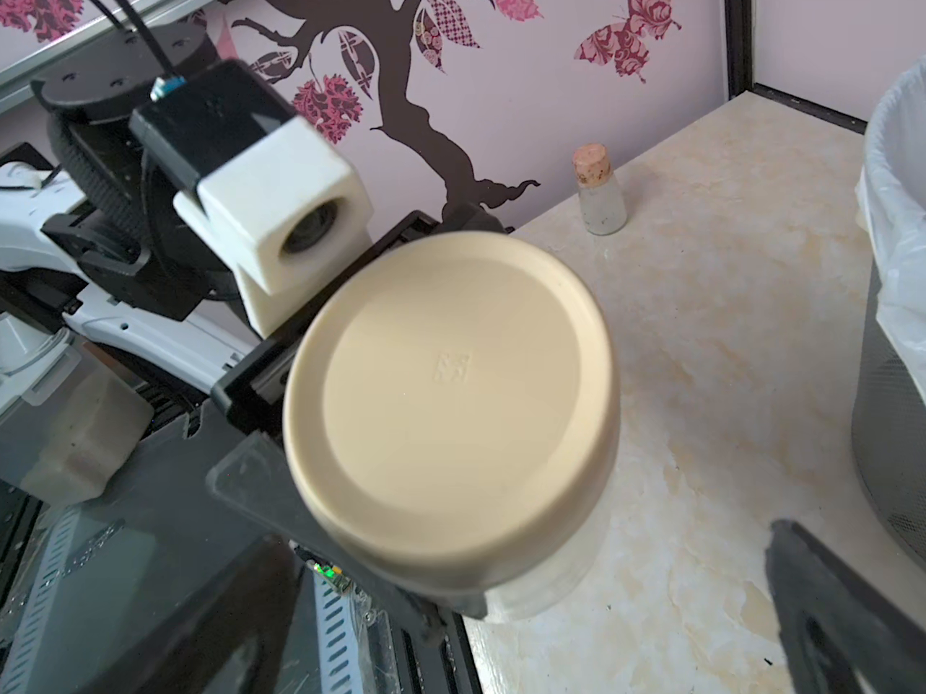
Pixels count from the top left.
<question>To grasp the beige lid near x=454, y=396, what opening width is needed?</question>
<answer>In reality, the beige lid near x=454, y=396 is 8 centimetres wide.</answer>
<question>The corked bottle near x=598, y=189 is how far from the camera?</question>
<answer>The corked bottle near x=598, y=189 appears at a camera distance of 66 centimetres.</answer>
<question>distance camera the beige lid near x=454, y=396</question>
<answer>The camera is separated from the beige lid near x=454, y=396 by 11 centimetres.</answer>
